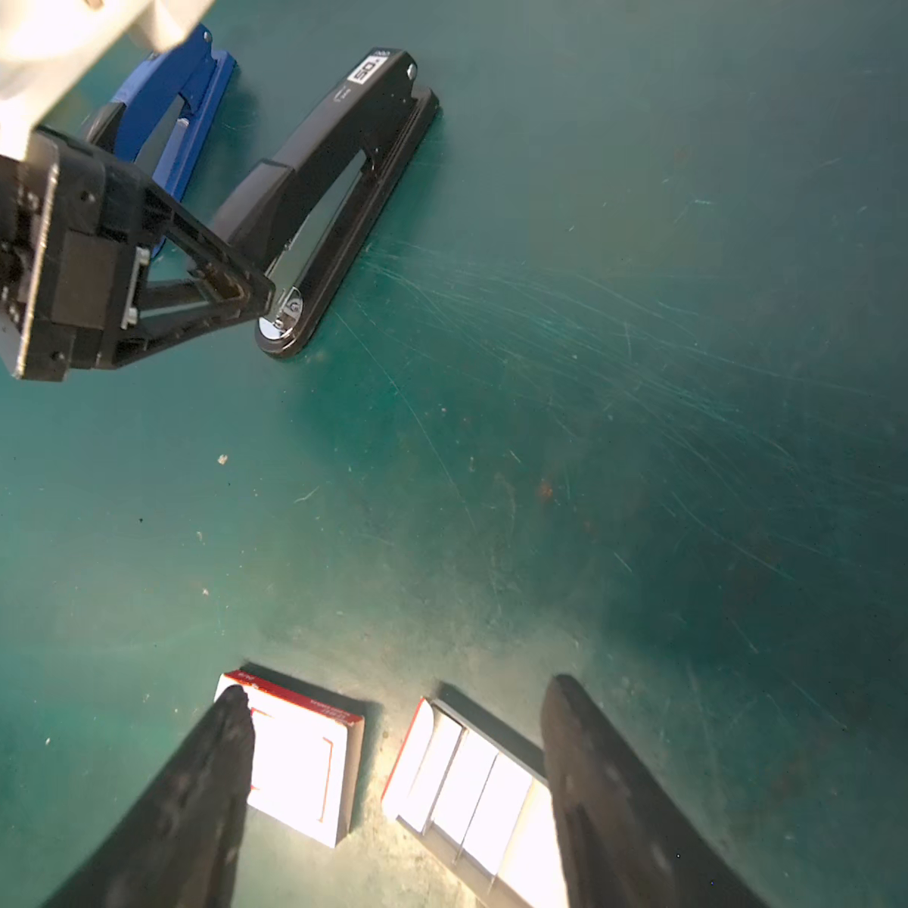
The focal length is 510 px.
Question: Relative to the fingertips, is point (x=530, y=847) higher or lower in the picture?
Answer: Lower

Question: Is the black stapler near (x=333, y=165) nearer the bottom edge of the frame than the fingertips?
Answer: No

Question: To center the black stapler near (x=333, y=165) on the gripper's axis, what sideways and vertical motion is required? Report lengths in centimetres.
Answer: Left by 2.2 cm / up by 7.8 cm

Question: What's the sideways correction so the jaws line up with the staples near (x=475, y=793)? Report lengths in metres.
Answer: Right by 0.032 m

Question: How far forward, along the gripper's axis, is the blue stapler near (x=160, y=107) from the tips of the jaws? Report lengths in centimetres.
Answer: 31.4 cm

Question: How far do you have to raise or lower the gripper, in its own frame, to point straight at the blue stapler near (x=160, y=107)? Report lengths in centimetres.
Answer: Up by 10.6 cm

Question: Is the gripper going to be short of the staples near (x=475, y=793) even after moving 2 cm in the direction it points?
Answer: Yes

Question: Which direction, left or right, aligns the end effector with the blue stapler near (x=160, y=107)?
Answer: Left

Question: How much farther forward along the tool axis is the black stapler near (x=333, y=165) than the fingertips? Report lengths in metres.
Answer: 0.198 m

